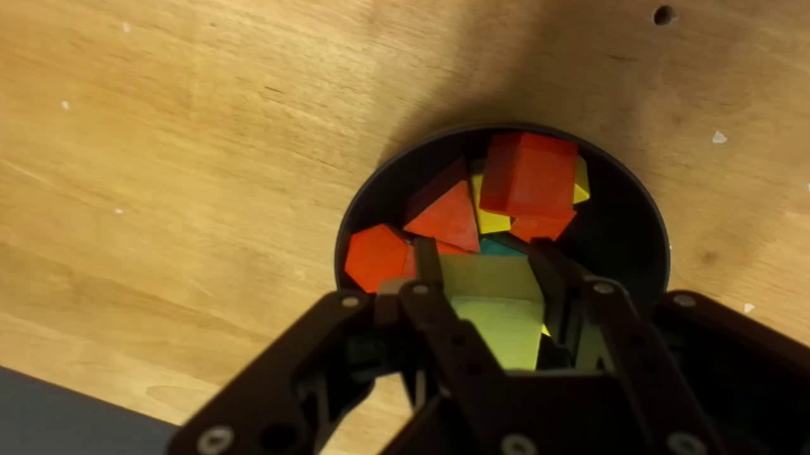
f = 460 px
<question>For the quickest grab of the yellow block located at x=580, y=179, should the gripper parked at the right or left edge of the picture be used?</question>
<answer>Right.</answer>
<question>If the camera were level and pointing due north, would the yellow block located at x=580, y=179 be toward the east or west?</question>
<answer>East.</answer>
